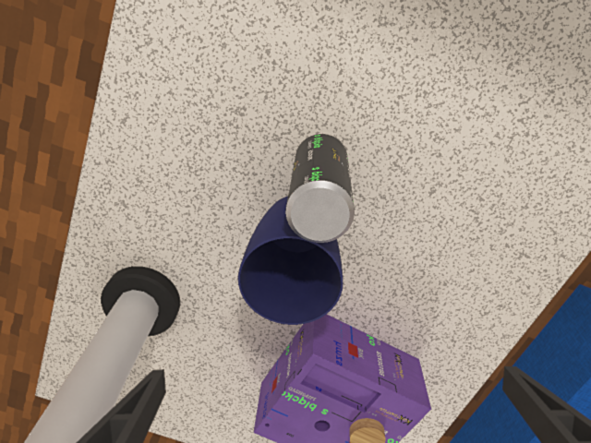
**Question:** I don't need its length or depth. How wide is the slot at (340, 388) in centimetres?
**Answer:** 3.4

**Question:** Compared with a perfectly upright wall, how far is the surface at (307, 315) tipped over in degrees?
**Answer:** 1

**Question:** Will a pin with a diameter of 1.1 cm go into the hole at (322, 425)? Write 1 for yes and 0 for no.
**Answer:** 1

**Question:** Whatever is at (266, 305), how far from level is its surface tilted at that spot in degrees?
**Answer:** 89

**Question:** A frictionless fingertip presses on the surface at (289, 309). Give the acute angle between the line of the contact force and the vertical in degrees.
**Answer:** 88

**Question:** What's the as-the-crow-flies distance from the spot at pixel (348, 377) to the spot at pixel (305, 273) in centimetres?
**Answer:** 12.2

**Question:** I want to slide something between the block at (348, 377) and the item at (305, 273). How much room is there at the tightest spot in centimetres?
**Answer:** 6.9

